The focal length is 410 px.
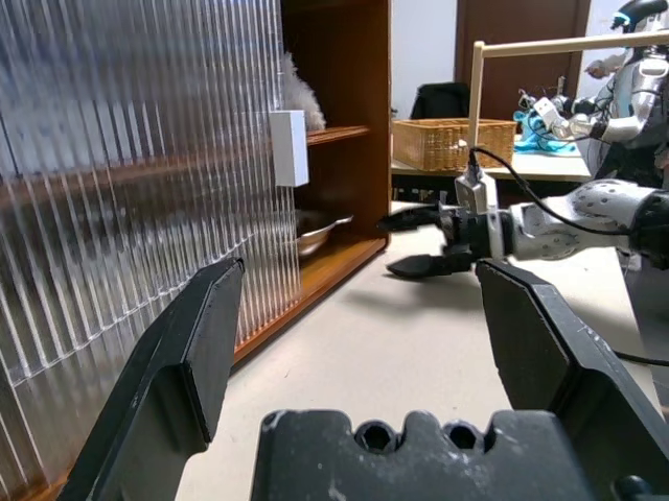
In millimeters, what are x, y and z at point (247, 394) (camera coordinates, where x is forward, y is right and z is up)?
(298, -64, -103)

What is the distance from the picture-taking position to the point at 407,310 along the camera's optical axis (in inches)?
15.80

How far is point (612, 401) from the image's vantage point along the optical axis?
0.066 m

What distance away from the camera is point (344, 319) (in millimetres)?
394

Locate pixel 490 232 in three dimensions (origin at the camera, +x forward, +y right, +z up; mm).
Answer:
(420, 159, 21)

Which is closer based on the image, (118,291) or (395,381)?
(118,291)

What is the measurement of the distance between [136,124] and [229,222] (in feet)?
0.309

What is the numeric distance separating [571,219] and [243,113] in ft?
1.037

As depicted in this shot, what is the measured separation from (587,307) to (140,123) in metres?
0.402

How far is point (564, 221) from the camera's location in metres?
0.388

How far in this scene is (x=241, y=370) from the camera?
326 millimetres

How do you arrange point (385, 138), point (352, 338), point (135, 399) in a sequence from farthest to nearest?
point (385, 138), point (352, 338), point (135, 399)

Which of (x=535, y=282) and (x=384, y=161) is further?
(x=384, y=161)

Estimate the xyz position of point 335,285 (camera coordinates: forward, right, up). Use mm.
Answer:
(464, 0, -37)

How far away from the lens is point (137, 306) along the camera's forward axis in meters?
0.242

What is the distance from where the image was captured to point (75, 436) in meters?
0.218

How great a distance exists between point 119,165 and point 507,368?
0.220 meters

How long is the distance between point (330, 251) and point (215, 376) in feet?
1.445

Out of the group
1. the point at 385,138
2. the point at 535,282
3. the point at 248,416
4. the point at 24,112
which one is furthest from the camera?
the point at 385,138

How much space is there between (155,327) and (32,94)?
176 mm

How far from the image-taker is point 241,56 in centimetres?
29.6

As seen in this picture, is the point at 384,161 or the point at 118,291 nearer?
the point at 118,291

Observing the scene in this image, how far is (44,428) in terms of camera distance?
0.205 m
